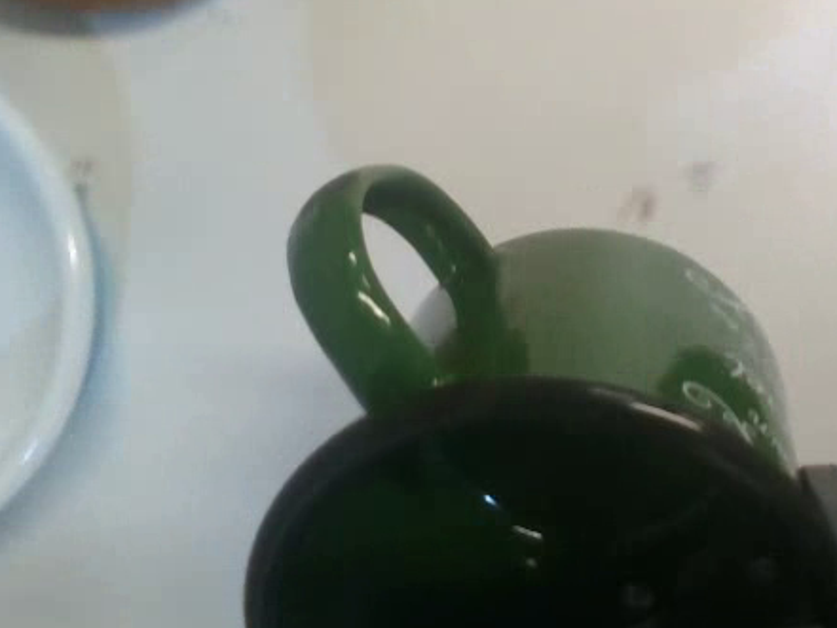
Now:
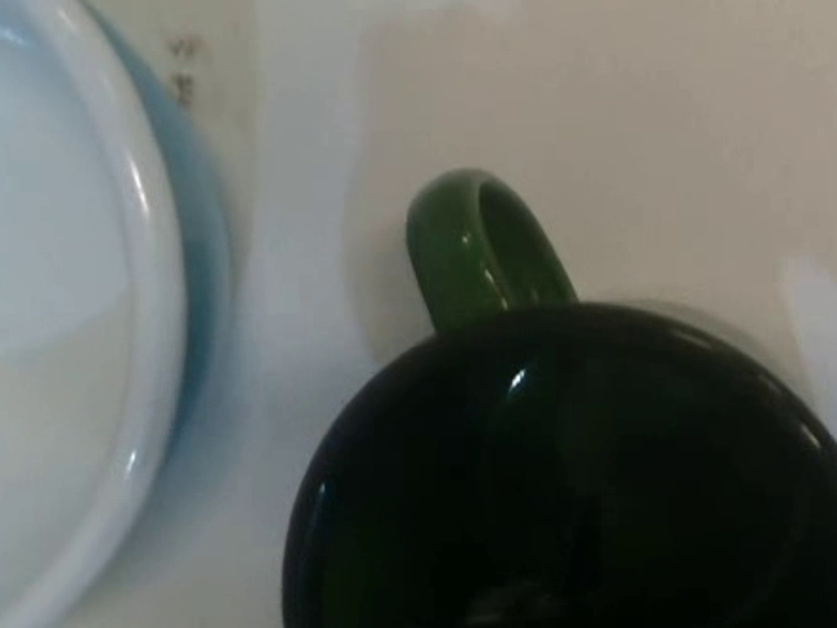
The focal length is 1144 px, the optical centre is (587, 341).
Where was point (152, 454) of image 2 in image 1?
[70, 408]
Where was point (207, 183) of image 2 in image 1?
[95, 255]
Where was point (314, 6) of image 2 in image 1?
[178, 141]
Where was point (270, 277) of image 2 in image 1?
[137, 320]
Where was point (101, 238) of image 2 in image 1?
[14, 291]
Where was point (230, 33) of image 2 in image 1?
[118, 156]
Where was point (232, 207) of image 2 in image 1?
[112, 272]
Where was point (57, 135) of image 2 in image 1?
out of view
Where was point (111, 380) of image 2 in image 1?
[14, 392]
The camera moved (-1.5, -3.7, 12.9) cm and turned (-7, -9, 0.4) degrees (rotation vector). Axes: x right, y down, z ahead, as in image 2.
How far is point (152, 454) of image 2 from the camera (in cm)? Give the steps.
Same point in image 1: (70, 408)
Lens distortion: small
Without the rotation = (70, 408) rotated by (7, 9, -0.4) degrees = (274, 271)
Disparity in y = 271 − 454 = -183 px
Pixels from centre = 271 − 341 = -70 px
Depth = (focal length × move down − pixels from centre × move ahead) / disparity = (1144 × (-3.7) − (-70) × 12.9) / (-183) = (-4232.8 − (-903)) / (-183) = -3329.8 / (-183) = 18.2 cm
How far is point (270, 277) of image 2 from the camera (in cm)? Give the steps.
Same point in image 1: (137, 320)
Lens distortion: small
Without the rotation = (137, 320) rotated by (7, 9, -0.4) degrees = (330, 186)
Disparity in y = 186 − 277 = -91 px
Pixels from centre = 186 − 341 = -155 px
Depth = (focal length × move down − pixels from centre × move ahead) / disparity = (1144 × (-3.7) − (-155) × 12.9) / (-91) = (-4232.8 − (-1999.5)) / (-91) = -2233.3 / (-91) = 24.5 cm
